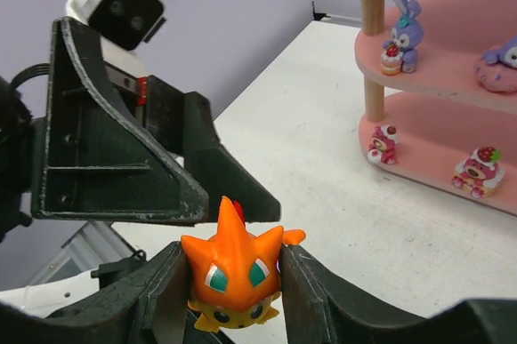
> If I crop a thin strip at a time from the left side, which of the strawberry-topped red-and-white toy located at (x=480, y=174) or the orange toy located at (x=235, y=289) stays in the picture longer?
the strawberry-topped red-and-white toy
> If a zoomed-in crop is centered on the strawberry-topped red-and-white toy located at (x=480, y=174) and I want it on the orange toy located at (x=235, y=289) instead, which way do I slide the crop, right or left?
left
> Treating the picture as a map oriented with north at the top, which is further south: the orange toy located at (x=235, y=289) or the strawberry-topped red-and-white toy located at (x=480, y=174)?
the orange toy
